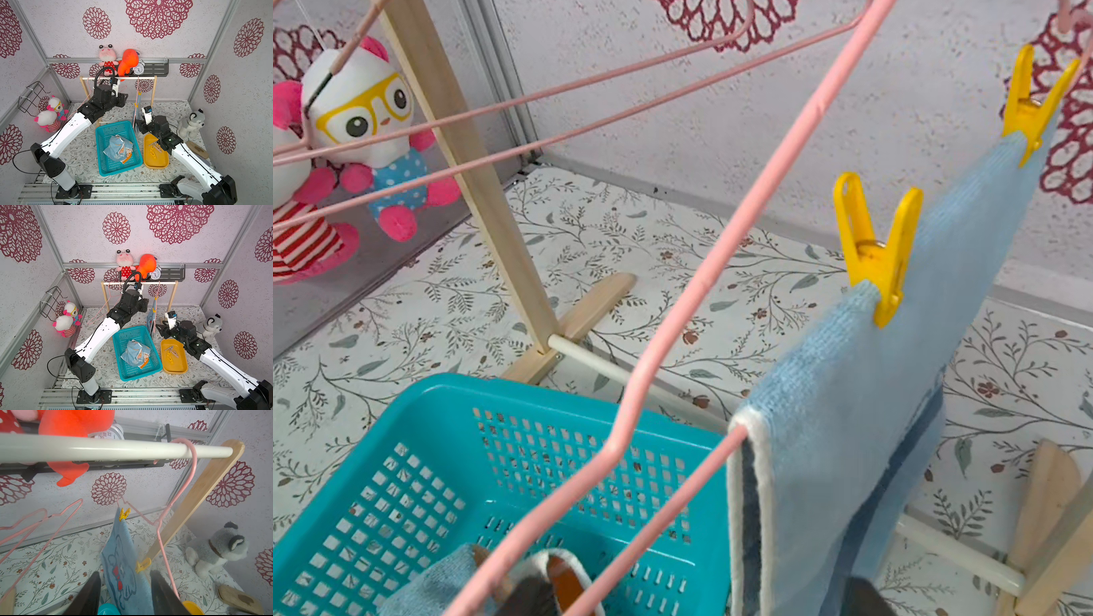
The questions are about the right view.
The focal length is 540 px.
<question>Give me the range from the camera to the clothespins at pixel [879, 262].</question>
<answer>Somewhere near 19.4 centimetres.</answer>
<question>How much do the fingers need to go left or right to get in line with the clothespins at pixel [879, 262]?</question>
<answer>My estimate is 6.6 centimetres right.</answer>
